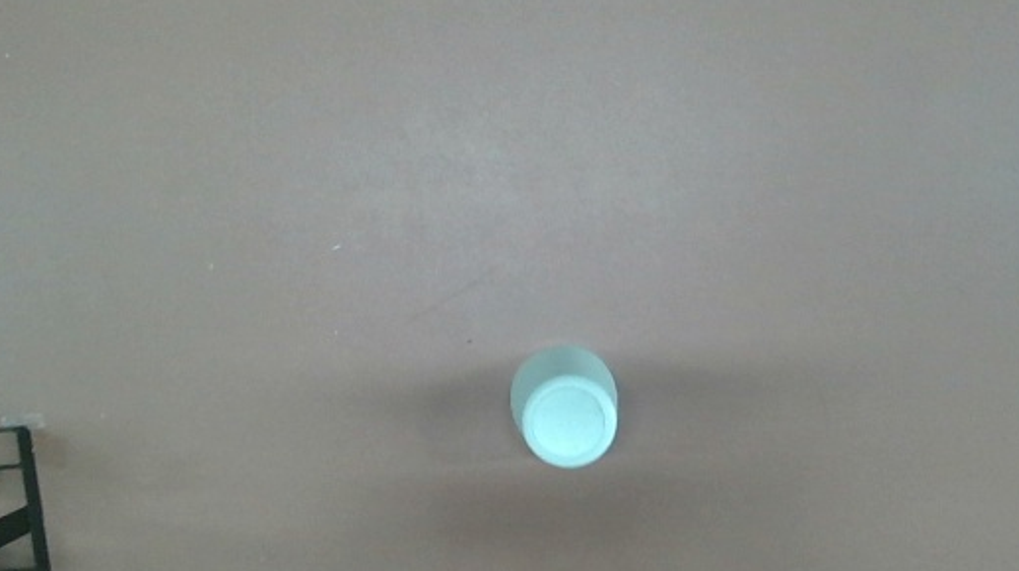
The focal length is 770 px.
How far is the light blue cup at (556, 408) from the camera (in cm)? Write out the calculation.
Physical size ≈ 6.1 cm
Opposite edges: (515, 417), (616, 397)
Size in pixels = sqrt((616 - 515)^2 + (417 - 397)^2) = 103 px
Distance = focal length * physical size / size in pixels = 770 * 6.1 / 103 = 45.6 cm
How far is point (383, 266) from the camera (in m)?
0.522
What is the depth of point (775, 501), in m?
0.537
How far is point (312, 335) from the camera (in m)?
0.529
